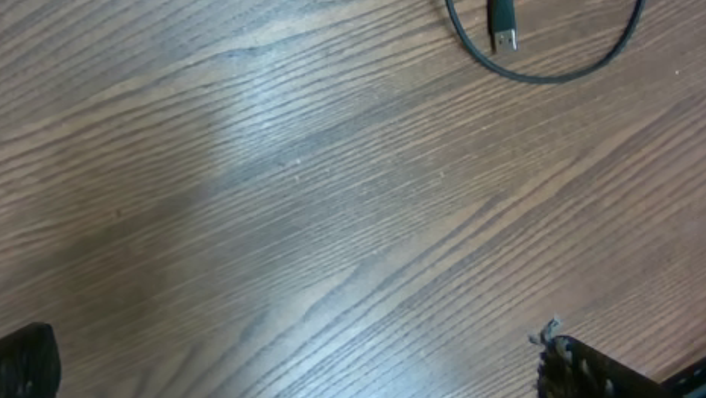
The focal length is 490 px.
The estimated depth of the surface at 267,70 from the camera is 29 cm.
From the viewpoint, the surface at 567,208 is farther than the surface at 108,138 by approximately 10 cm.
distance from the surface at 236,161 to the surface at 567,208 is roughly 24 cm
